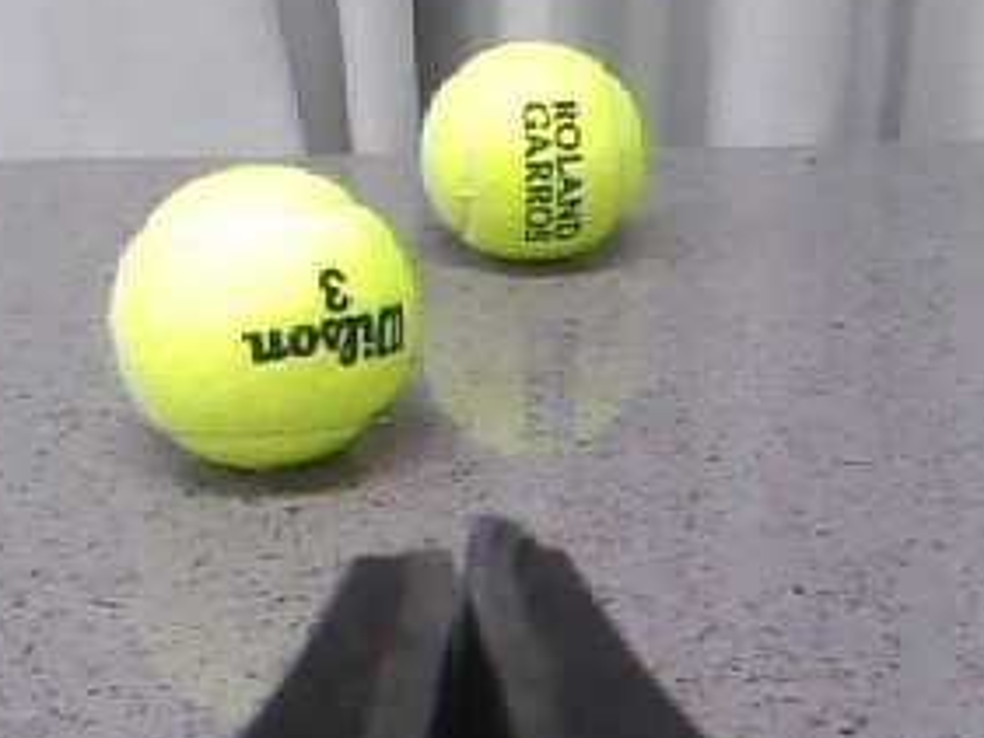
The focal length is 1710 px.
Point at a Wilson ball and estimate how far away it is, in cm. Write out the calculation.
Location: (267, 316)
Edge pixels: (154, 426), (374, 206)
Apparent size = sqrt((374 - 154)**2 + (426 - 206)**2) = 311 px
Physical size ~ 6.8 cm
Depth = focal length * physical size / apparent size = 1710 * 6.8 / 311 = 37.4 cm
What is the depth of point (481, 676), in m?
0.106
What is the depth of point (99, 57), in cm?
64.2
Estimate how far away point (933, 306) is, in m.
0.487
